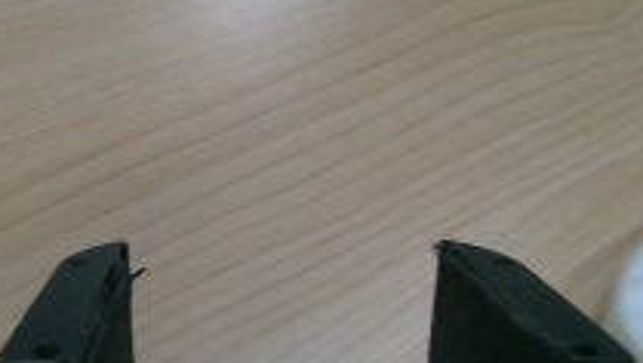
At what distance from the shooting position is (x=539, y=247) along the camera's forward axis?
0.198 metres

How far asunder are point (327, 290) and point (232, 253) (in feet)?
0.091

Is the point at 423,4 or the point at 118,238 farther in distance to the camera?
the point at 423,4

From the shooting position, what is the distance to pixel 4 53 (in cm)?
21.7

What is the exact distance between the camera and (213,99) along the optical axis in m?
0.217

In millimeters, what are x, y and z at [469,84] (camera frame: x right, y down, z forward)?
(48, -31, 237)

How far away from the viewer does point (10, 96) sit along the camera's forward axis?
20.6cm

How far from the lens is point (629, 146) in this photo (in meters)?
0.229

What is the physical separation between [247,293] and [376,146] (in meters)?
0.067

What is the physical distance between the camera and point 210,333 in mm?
165

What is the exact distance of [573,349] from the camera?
0.245 feet

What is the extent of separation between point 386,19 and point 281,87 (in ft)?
0.175

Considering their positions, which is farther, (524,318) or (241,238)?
(241,238)

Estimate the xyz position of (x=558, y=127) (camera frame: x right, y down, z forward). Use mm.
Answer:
(74, -16, 230)

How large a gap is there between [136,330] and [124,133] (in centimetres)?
6.8

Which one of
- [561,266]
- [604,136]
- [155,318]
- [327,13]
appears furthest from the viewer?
[327,13]

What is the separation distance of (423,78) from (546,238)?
0.069 m

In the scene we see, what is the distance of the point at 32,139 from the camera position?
0.196 metres

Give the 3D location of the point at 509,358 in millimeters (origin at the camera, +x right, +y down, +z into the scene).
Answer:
(22, 21, 83)

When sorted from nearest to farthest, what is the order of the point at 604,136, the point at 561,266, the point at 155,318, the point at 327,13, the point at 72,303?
1. the point at 72,303
2. the point at 155,318
3. the point at 561,266
4. the point at 604,136
5. the point at 327,13

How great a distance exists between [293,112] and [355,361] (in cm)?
8.6

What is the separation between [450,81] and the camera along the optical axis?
237 millimetres

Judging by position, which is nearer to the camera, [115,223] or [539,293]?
[539,293]
